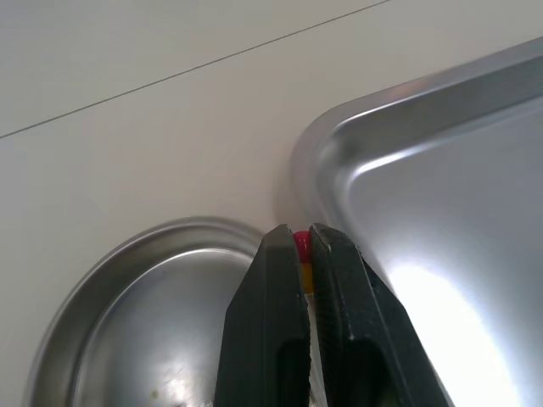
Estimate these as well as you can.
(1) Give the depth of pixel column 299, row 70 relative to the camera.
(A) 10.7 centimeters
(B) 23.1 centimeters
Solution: B
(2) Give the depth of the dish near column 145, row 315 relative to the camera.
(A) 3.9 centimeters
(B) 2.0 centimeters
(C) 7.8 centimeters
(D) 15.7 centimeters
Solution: D
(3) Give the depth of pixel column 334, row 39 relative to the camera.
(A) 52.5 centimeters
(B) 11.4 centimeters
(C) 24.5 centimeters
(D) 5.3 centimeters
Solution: C
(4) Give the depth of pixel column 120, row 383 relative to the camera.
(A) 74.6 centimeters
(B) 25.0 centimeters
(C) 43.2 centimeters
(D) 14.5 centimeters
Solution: D
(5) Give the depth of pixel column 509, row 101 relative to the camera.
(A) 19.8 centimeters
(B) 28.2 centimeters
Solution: A
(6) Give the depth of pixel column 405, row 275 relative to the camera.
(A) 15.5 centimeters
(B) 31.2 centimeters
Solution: A
